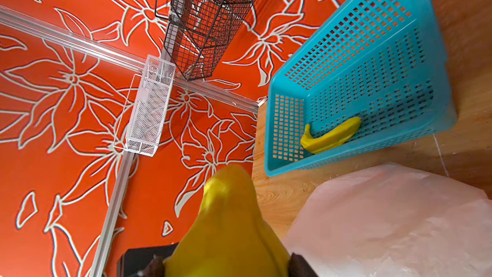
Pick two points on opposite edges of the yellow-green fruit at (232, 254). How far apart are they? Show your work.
Real span ≈ 4.8 cm
Endpoints: (173, 254), (288, 254)
Span in pixels = 288 - 173 = 115 px
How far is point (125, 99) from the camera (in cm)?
74.9
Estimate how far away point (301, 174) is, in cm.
55.5
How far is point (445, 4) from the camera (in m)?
0.340
